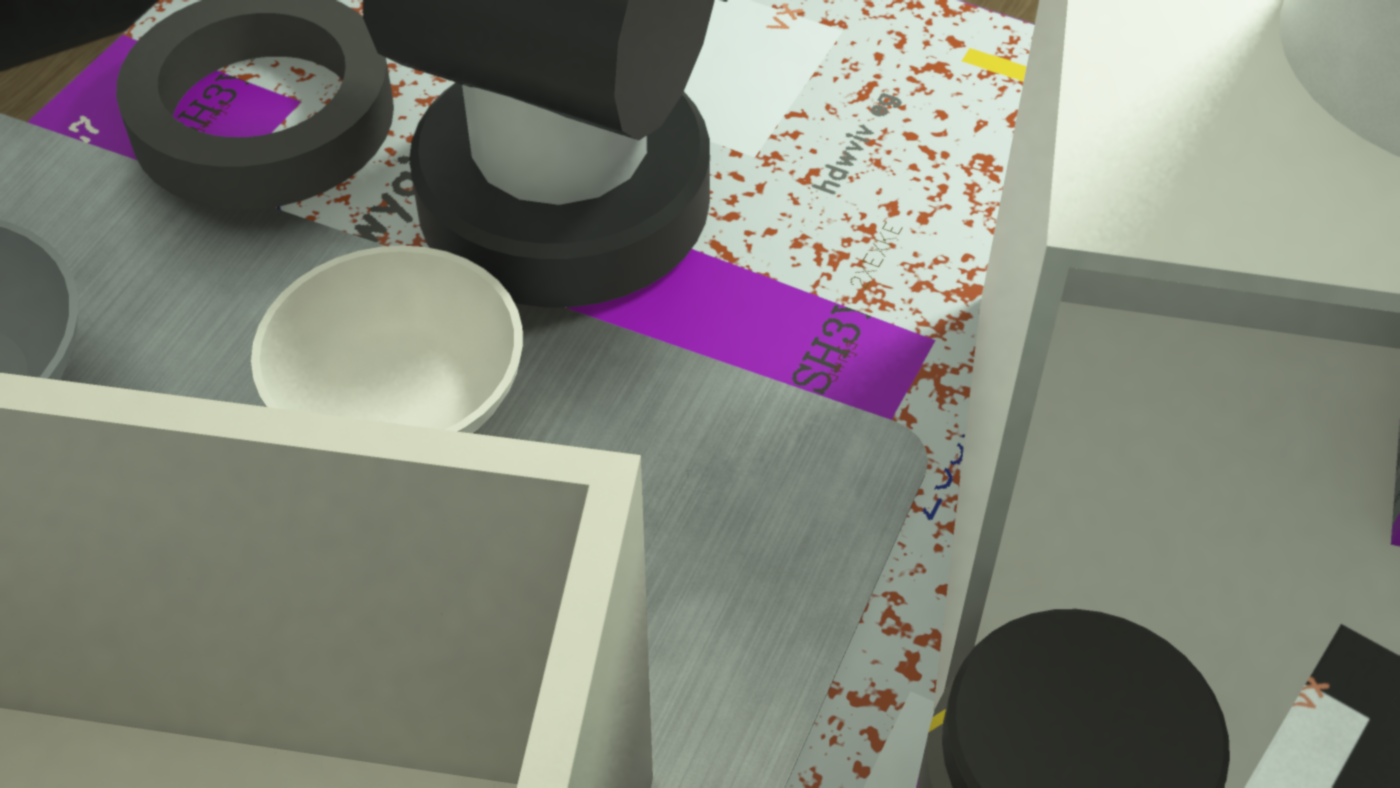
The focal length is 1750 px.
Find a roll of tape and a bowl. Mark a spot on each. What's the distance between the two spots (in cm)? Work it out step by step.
Roll of tape: at (266, 158), depth ≈ 68.7 cm
Bowl: at (391, 340), depth ≈ 65.5 cm
Offset in the image plane ≈ 9.0 cm
Depth offset = 68.7 - 65.5 = 3.2 cm
Distance = √(offset in the image plane² + depth offset²) = √(9.0² + 3.2²) = 9.6 cm
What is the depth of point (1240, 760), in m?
0.549
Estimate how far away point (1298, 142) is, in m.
0.389
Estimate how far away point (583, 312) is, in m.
0.671
